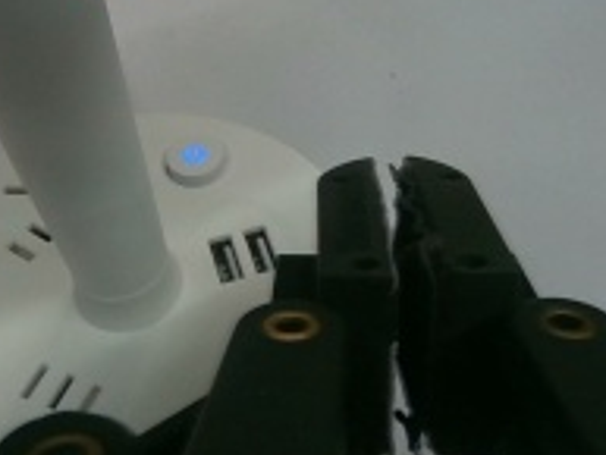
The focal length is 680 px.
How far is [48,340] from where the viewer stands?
15.0 cm

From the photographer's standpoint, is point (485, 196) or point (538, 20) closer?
point (485, 196)

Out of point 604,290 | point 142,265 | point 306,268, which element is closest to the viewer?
point 306,268

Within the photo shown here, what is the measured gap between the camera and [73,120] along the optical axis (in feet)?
0.34

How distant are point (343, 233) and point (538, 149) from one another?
0.524 ft

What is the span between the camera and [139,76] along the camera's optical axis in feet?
0.80

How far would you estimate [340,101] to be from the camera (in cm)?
23.5

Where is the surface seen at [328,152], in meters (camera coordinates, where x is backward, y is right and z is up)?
(-0.222, 0.008, 0.025)

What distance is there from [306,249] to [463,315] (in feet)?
0.30

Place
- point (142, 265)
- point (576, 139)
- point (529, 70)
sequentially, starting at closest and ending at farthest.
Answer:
point (142, 265)
point (576, 139)
point (529, 70)

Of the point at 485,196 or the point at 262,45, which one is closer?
the point at 485,196

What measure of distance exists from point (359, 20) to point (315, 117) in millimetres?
57

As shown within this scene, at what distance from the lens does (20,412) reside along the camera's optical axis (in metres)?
0.14

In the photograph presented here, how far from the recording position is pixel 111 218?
0.413ft

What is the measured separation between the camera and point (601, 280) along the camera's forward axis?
0.19 meters

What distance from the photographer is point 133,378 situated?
146 mm

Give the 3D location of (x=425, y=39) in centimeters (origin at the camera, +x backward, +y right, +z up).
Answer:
(-25.6, 4.7, 7.2)

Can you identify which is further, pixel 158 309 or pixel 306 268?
pixel 158 309

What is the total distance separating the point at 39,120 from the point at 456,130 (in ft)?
0.52

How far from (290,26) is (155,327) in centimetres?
14.9

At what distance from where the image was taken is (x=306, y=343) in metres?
0.07

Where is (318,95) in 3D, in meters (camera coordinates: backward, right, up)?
(-0.237, 0.006, 0.046)

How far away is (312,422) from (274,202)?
0.12m
